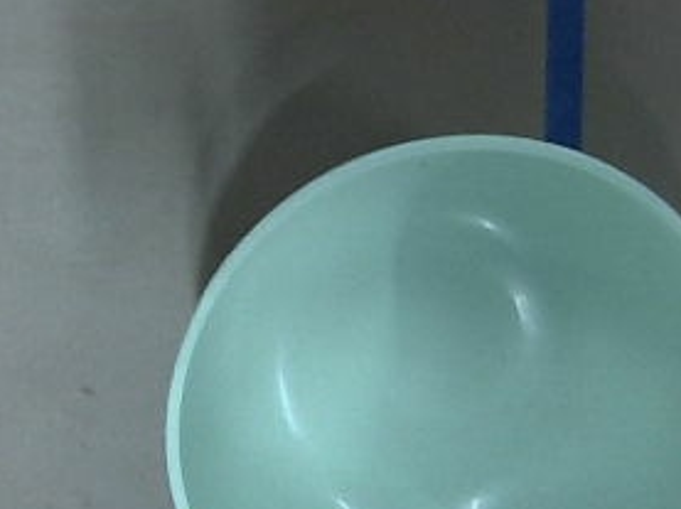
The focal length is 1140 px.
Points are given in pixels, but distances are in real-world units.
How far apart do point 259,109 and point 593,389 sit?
0.114m

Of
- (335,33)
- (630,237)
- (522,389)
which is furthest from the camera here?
(522,389)

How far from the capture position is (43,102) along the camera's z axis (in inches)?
11.15

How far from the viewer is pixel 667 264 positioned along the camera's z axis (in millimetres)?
263

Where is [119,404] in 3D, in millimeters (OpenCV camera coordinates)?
(-59, 40, 308)

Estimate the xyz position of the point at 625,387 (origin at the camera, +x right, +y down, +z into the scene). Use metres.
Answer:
(0.073, 0.034, 0.294)

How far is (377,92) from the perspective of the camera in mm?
293

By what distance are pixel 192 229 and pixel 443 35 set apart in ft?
0.269

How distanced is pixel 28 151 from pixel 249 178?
0.056 meters

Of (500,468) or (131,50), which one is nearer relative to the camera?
(131,50)

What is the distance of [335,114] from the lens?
11.55 inches

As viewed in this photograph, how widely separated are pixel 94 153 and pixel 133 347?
2.10 inches

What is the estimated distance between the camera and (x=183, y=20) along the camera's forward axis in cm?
28.2

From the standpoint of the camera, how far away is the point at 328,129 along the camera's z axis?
294mm

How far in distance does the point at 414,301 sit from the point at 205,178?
64 millimetres

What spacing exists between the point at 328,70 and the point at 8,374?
0.380ft

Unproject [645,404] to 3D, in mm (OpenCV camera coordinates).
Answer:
(77, 38, 291)

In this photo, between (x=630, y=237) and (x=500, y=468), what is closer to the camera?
(x=630, y=237)

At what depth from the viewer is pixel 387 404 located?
0.309 meters

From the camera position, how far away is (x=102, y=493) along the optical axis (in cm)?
31.4

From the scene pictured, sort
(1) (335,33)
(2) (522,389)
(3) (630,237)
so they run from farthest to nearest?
1. (2) (522,389)
2. (1) (335,33)
3. (3) (630,237)

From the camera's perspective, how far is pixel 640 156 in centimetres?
30.6
